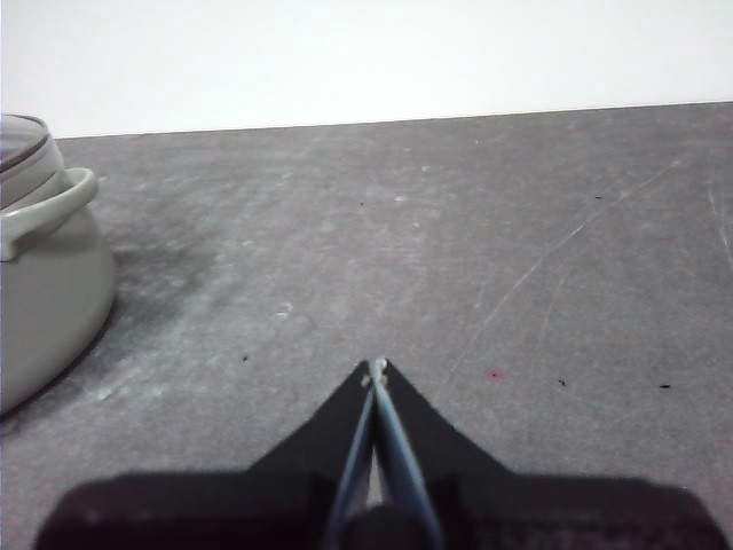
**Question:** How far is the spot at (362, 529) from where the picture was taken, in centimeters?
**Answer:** 8.4

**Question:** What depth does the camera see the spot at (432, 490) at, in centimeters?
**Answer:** 7.1

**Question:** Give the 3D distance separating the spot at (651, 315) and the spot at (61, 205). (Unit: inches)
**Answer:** 13.9

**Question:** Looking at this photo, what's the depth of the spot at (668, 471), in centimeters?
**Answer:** 23.8

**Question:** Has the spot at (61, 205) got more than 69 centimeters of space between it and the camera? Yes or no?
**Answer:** No.

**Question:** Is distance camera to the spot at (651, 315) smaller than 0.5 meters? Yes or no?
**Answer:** Yes.

